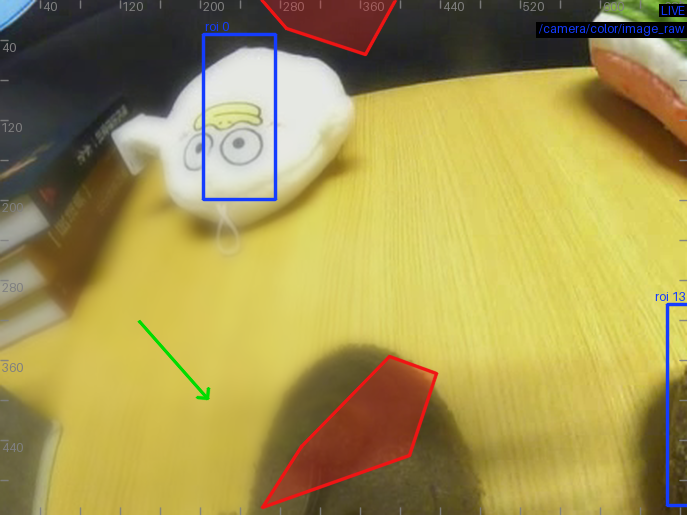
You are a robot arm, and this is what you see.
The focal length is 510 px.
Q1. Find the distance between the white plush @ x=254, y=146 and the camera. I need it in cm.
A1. 36.4 cm

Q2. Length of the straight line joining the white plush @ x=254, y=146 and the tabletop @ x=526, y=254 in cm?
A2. 20.8 cm

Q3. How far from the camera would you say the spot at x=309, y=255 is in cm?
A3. 35.3 cm

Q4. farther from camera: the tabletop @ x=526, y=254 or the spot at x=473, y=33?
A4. the spot at x=473, y=33

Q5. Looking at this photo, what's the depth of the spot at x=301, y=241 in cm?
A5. 37.0 cm

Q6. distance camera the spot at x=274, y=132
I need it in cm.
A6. 36.9 cm

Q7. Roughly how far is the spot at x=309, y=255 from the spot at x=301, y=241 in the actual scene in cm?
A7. 2.2 cm

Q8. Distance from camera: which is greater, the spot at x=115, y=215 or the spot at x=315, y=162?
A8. the spot at x=115, y=215

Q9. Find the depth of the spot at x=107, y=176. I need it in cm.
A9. 47.7 cm

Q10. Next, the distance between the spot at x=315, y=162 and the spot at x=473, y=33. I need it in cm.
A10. 43.9 cm

